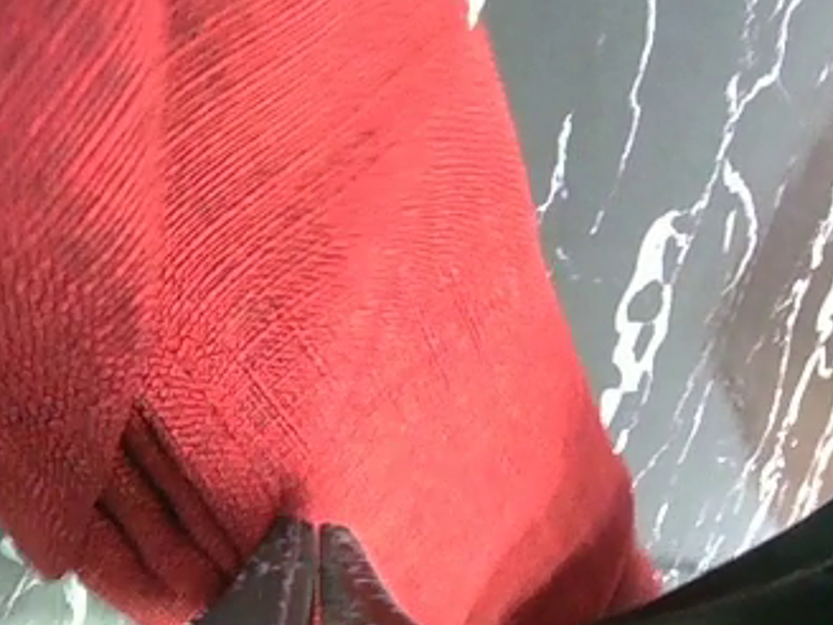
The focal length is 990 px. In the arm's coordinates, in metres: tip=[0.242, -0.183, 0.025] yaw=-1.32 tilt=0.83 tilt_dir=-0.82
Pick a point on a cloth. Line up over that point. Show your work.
Cloth: at (69, 125)
Spot straight below the gripper: (248, 498)
Offset right in the image ~ -0.032 m
Offset up in the image ~ 0.066 m
Image right, in the arm's axes = (cos(yaw), sin(yaw)) = (cos(-1.32), sin(-1.32)) = (0.248, -0.969)
Image up, in the arm's axes = (-sin(yaw), cos(yaw)) = (0.969, 0.248)
Move = offset right * image right + offset up * image up = -0.032 * (0.248, -0.969) + 0.066 * (0.969, 0.248) = (0.056, 0.047) m
New position = tip + move = (0.242, -0.183) + (0.056, 0.047) = (0.298, -0.136) m
Distance to move = sqrt(0.056**2 + 0.047**2) = 0.073 m
Lined up before the move (within 0.02 m)? 0.073 >= 0.02, so no
